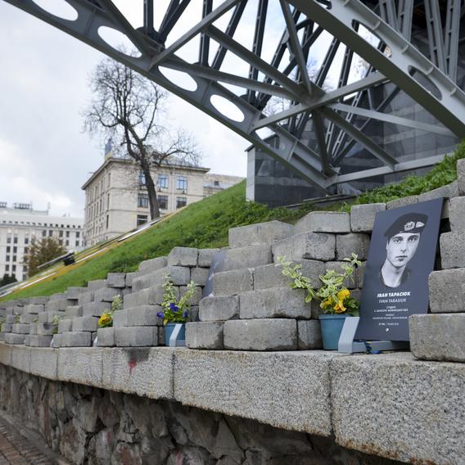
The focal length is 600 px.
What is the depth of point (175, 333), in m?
5.578
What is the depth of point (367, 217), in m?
4.039
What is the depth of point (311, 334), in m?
3.883
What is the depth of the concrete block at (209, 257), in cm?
604.7
